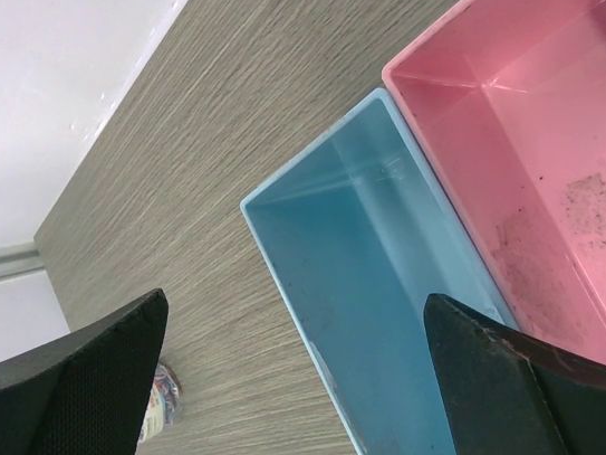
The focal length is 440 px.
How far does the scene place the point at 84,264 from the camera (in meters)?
0.434

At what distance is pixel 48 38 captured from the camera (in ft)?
0.848

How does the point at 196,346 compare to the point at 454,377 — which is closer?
the point at 454,377

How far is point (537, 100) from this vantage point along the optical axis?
6.19 inches

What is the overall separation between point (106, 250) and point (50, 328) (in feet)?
0.591

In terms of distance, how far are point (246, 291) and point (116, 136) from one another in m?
0.170

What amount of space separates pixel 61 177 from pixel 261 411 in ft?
0.926

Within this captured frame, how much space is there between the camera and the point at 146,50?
0.981 ft

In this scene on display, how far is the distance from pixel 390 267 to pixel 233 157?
0.399 ft

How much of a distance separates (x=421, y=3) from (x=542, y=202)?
9.4 cm

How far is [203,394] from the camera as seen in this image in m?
0.344

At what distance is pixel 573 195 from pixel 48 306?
1.779 ft

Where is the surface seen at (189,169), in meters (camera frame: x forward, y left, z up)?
(0.299, 0.077, 0.039)

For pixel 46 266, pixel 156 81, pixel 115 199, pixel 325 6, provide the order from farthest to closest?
pixel 46 266, pixel 115 199, pixel 156 81, pixel 325 6

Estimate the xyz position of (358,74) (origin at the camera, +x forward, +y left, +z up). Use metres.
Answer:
(0.204, -0.026, 0.071)

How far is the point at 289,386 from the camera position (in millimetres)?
277

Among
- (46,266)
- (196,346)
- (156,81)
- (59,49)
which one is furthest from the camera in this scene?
(46,266)

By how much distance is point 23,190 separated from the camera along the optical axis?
403mm

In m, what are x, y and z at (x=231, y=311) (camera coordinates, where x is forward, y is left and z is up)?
(0.299, 0.049, -0.057)

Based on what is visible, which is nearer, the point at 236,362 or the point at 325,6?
the point at 325,6

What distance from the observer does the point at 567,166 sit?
6.12 inches

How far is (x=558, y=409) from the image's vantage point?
71mm

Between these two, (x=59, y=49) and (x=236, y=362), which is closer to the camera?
(x=59, y=49)
